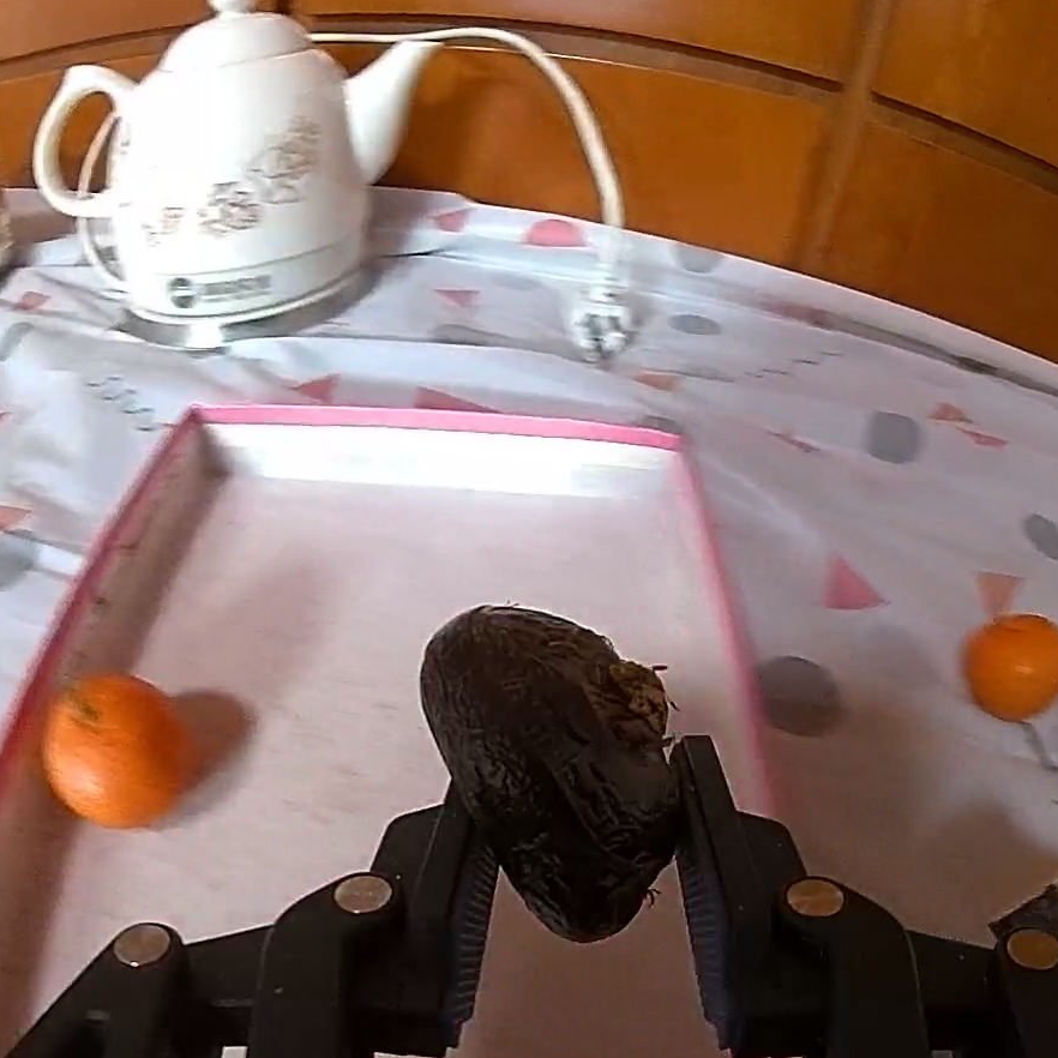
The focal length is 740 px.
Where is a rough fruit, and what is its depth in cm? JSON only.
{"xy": [548, 768], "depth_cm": 8.8}
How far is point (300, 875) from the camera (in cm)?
15.6
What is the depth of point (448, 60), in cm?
39.0
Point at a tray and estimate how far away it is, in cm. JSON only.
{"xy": [448, 424], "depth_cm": 26.1}
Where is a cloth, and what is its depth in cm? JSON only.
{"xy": [951, 492], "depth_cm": 33.6}
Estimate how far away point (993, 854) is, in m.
0.188
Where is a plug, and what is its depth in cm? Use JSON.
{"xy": [600, 324], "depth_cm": 36.5}
